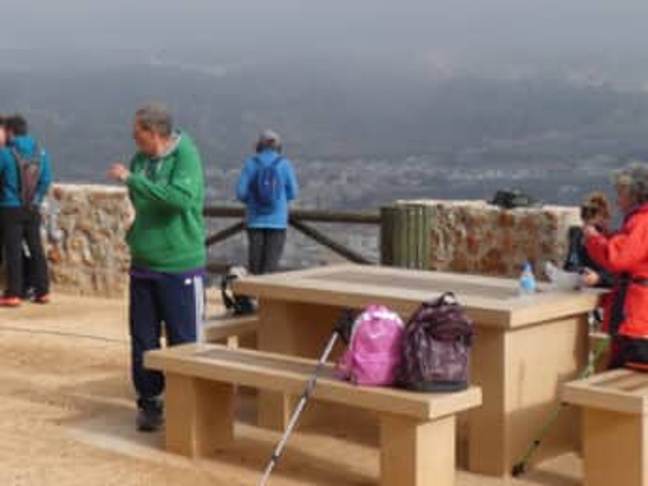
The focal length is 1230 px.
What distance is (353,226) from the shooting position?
464 inches

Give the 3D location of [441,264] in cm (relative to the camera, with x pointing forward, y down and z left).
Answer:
(1044, 18, -99)

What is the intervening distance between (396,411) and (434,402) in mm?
188

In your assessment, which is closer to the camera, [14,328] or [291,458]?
[291,458]

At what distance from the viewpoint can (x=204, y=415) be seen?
20.6 feet

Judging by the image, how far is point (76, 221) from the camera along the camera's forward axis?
12.3 metres

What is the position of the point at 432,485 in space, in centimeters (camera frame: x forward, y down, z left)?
(543, 104, -46)

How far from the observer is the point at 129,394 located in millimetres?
7713

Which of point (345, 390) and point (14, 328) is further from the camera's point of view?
point (14, 328)

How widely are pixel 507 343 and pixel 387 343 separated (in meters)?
0.70

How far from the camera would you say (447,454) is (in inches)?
217

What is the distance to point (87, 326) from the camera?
33.8 ft

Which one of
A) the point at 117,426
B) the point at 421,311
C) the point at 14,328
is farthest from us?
the point at 14,328

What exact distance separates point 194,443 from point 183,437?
0.26ft

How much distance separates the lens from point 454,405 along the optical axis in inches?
212

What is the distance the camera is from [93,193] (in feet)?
40.2

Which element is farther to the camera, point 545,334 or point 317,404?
point 317,404

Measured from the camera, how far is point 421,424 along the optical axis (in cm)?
534

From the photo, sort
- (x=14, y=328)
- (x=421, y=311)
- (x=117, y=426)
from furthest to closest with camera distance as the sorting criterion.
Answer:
1. (x=14, y=328)
2. (x=117, y=426)
3. (x=421, y=311)

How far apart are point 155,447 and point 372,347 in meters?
1.53

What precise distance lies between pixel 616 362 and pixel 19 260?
22.3 ft

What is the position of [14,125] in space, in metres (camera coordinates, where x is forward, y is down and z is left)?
(11.26, -1.09, 2.86)

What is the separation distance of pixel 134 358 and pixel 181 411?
2.26 feet
